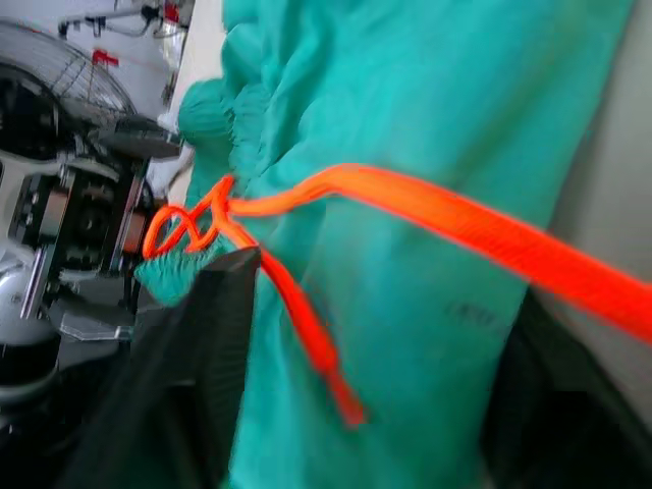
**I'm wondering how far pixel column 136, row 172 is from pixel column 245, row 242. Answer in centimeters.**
12.3

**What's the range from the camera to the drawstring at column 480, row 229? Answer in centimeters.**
6.2

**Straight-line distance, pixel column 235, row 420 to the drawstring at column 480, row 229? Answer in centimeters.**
5.5

